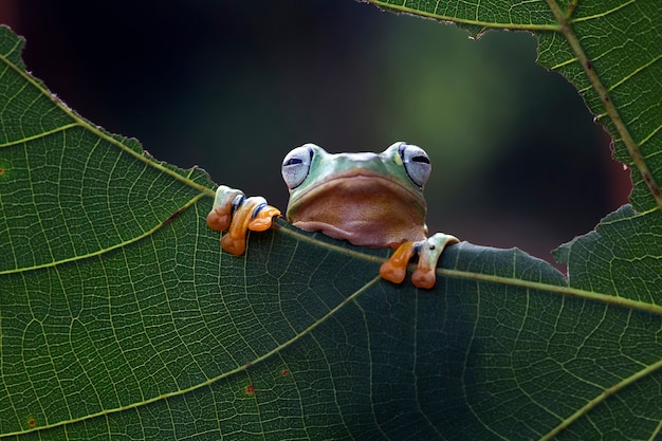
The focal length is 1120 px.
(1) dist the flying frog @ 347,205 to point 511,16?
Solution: Roughly 0.052 m
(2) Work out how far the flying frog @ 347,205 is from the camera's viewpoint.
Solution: Roughly 0.186 m
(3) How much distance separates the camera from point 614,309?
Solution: Roughly 0.139 m
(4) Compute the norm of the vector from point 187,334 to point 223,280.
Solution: Roughly 0.008 m
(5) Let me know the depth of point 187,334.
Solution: Roughly 0.143 m
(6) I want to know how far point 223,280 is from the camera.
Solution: Roughly 0.144 m
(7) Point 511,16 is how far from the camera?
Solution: Roughly 0.144 m
